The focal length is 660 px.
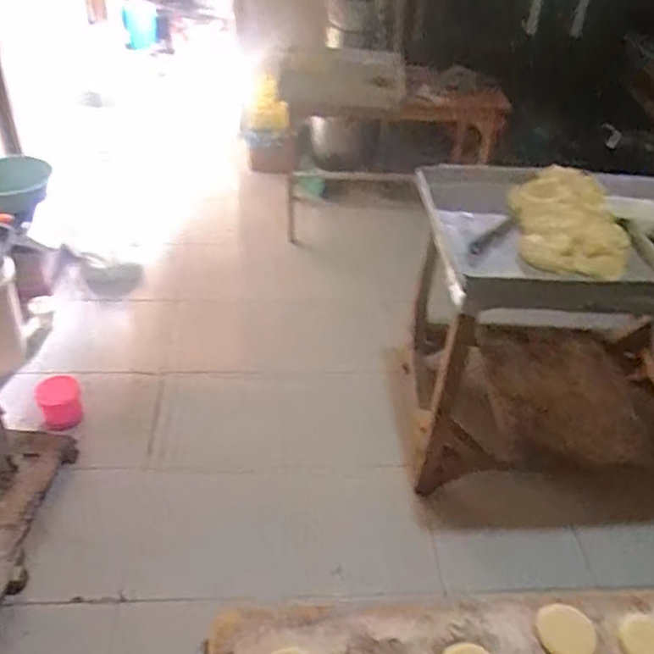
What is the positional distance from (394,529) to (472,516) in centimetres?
22.4

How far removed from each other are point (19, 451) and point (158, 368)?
1.796 feet

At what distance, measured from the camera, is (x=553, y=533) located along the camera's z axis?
182.3 centimetres

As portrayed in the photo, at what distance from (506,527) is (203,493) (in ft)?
2.818

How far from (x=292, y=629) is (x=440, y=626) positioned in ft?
0.473

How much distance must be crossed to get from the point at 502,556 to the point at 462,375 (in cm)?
57.0

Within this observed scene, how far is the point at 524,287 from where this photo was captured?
1.463m

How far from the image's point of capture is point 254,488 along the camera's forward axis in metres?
1.896

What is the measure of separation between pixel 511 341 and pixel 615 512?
588 mm

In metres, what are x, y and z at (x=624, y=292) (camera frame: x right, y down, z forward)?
(0.675, -0.078, 1.491)

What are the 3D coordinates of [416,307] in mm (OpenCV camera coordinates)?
(279, -62, 2056)

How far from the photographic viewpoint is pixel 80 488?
1.798 metres

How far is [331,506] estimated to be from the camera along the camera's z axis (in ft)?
6.043

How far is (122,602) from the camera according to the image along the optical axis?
1.585 metres

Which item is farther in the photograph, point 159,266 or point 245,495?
point 159,266

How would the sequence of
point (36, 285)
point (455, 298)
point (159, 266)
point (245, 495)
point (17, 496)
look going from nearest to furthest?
point (455, 298) → point (17, 496) → point (245, 495) → point (36, 285) → point (159, 266)

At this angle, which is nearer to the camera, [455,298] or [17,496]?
[455,298]

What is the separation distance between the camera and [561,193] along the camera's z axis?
169.9 cm

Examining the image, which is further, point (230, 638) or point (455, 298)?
point (455, 298)

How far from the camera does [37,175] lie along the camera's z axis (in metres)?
2.145

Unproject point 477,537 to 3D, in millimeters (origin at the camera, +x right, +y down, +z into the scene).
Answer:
(426, 596, 1862)

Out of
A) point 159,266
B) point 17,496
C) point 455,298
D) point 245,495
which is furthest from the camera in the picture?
point 159,266

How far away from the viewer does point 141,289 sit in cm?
248.8
